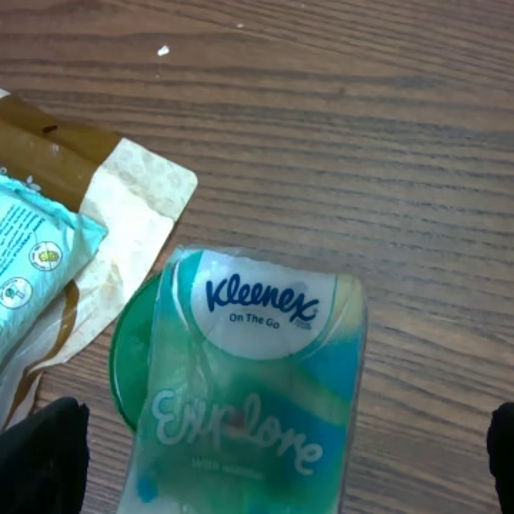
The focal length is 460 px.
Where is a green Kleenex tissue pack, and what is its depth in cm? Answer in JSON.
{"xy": [240, 377], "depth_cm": 11.1}
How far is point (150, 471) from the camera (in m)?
0.108
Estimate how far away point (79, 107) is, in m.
0.239
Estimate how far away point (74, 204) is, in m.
0.220
